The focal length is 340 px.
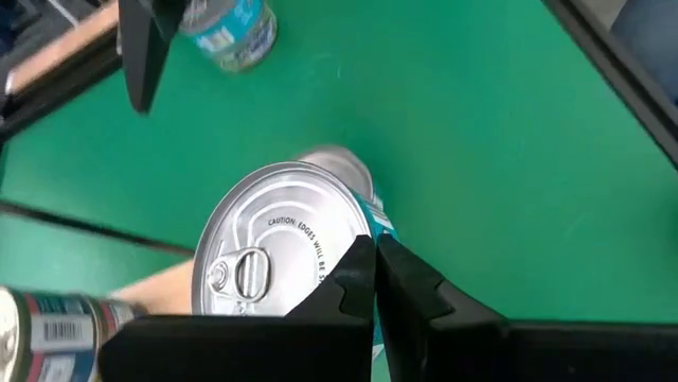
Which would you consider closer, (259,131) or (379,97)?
(379,97)

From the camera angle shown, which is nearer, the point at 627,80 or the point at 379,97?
the point at 627,80

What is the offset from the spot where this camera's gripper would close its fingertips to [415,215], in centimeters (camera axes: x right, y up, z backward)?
(4.4, 0.3, -14.2)

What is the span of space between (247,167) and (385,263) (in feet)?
0.871

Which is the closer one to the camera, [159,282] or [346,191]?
[346,191]

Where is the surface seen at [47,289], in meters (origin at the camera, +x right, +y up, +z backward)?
(-0.334, -0.107, -0.385)

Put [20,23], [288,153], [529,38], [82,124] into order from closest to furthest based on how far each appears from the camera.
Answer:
[529,38] < [288,153] < [82,124] < [20,23]

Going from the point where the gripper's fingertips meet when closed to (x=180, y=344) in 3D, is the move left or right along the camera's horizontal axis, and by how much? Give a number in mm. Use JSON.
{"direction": "left", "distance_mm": 27}

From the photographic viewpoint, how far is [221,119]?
14.24 inches

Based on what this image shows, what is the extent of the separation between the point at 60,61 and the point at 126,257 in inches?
14.91

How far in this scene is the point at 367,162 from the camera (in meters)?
0.280

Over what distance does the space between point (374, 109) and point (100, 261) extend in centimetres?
33.1

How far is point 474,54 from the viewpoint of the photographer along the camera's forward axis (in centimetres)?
27.3

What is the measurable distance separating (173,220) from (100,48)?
1.066 feet

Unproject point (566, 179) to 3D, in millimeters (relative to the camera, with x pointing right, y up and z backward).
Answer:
(145, 9, -220)

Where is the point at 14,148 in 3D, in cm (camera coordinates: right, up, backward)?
(-49.7, 7.0, -51.5)

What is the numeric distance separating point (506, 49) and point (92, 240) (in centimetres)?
45.5

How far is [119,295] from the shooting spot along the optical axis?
27.2cm

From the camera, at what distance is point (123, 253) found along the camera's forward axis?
0.357 metres

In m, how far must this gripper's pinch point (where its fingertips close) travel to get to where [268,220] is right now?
0.051

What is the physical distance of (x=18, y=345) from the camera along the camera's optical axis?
0.175m

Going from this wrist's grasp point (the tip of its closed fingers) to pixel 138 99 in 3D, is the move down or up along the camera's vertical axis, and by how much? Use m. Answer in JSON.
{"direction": "up", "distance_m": 0.056}

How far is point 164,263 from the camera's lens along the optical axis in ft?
1.084

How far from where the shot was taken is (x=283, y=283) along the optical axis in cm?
12.9

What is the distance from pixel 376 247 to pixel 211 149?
302 millimetres

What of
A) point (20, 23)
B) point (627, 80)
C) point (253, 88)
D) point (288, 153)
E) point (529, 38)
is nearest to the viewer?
point (627, 80)

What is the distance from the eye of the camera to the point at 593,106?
0.226 meters
